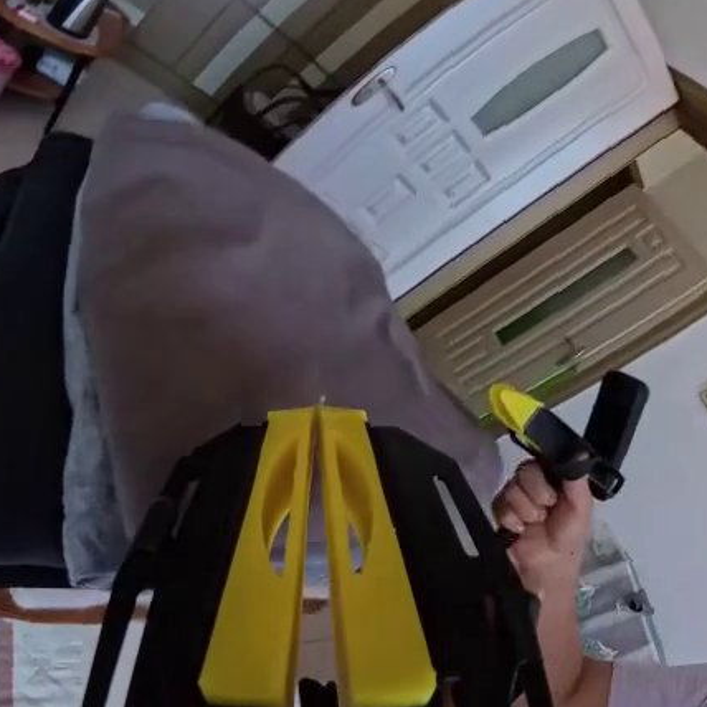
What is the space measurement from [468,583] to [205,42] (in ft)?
10.832

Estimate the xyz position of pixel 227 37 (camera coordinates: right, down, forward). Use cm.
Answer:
(-73.1, -203.7, 252.4)

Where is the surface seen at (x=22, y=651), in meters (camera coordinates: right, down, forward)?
(-0.219, 0.193, 0.212)

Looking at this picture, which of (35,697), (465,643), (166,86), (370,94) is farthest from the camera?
(166,86)

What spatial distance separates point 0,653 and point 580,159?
231.5cm

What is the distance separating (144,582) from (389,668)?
44 millimetres

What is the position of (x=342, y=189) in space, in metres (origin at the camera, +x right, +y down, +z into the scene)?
(-0.034, -0.662, 1.816)

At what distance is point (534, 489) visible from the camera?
31.7 cm

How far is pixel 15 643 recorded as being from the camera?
20.7 cm

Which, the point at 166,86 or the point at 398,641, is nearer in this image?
the point at 398,641

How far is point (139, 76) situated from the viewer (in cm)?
253.7

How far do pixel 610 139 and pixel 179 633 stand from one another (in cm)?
231.4

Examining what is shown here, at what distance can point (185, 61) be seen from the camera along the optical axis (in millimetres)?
2572

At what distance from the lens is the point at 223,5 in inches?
93.40

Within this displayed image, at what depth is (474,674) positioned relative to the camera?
58mm

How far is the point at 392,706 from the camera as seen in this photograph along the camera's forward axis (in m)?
0.055

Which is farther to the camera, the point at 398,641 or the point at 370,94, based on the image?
the point at 370,94

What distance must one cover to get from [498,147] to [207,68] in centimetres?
201.7

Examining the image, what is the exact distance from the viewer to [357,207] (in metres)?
1.885

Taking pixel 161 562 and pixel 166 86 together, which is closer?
pixel 161 562

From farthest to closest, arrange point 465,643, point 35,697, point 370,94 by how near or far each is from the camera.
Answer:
point 370,94
point 35,697
point 465,643

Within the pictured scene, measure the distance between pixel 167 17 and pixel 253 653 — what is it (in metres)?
3.292

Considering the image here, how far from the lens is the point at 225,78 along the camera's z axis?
8.923 feet
